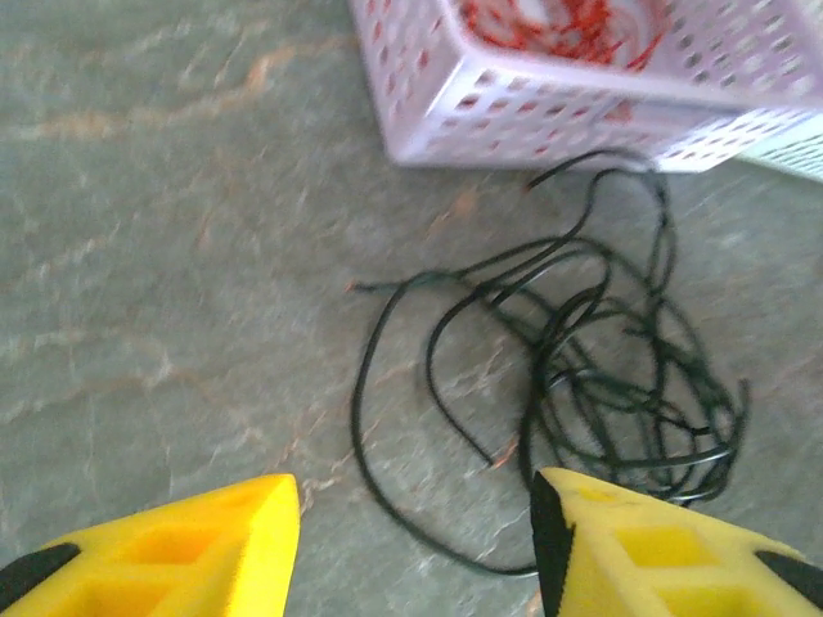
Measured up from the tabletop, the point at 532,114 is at 53 mm.
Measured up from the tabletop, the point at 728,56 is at 42 mm.
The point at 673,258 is 0 mm above the tabletop.
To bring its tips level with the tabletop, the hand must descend 102 mm.
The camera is 194 mm above the tabletop.
